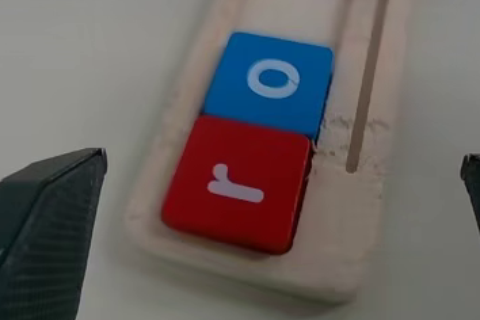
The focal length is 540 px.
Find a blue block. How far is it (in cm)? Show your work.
Pixel: (270, 80)
Endpoints: (218, 69), (326, 94)
Size in pixels = sqrt((326 - 218)^2 + (94 - 69)^2) = 111 px
Actual size: about 3.2 cm
Depth = focal length * actual size / size in pixels = 540 * 3.2 / 111 = 15.6 cm
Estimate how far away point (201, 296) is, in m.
0.131
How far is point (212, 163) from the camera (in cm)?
13.7
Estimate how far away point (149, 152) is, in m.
0.146
